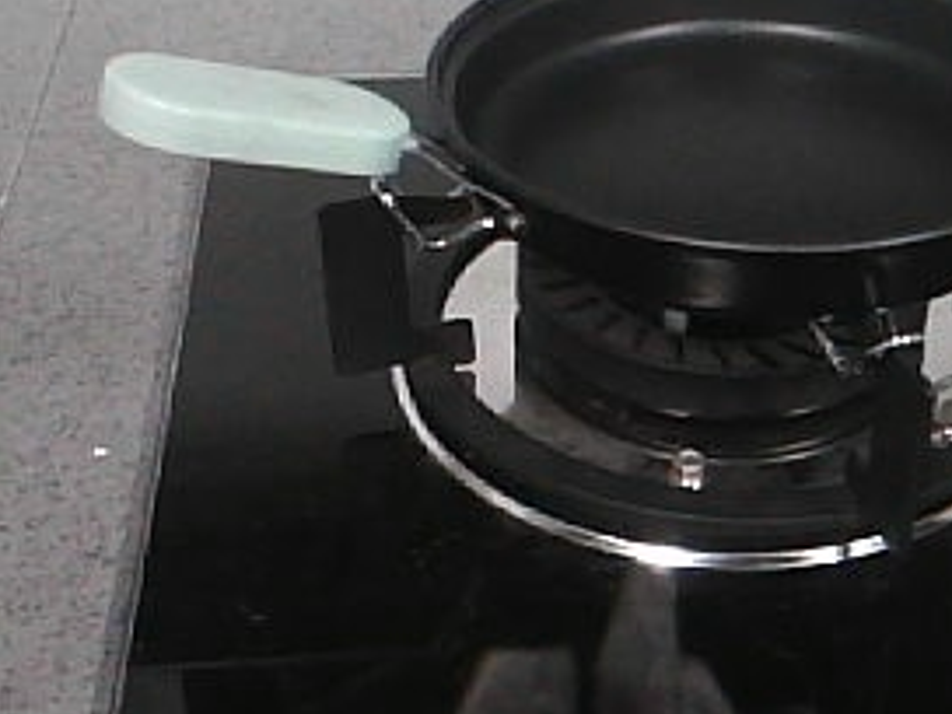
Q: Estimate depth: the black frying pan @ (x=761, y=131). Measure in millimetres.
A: Close to 463 mm.
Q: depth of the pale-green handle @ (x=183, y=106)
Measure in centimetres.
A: The pale-green handle @ (x=183, y=106) sits about 34.0 cm away.
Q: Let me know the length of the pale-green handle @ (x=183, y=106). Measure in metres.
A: It's about 0.062 m long.
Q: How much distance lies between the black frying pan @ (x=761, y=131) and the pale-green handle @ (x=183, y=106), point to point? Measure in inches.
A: Looks like 6.9 in.
